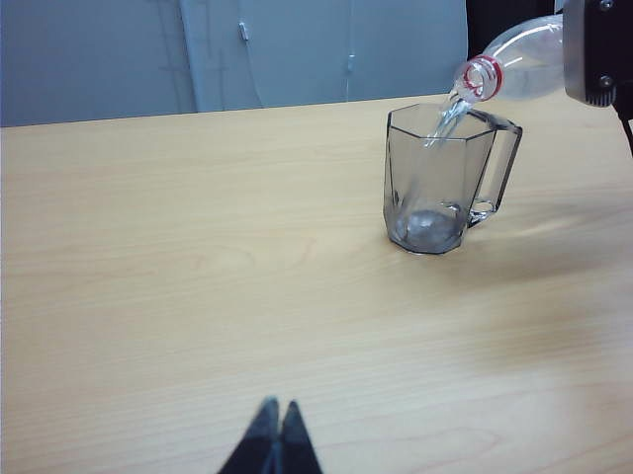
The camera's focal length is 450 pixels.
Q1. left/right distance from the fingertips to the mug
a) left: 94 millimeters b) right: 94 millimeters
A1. b

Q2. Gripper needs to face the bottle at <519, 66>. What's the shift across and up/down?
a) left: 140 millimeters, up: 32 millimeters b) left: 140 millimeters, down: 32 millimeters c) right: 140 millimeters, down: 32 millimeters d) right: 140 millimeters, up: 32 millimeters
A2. d

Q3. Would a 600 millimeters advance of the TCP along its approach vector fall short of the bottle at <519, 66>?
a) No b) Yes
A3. a

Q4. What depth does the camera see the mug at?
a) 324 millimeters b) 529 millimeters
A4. a

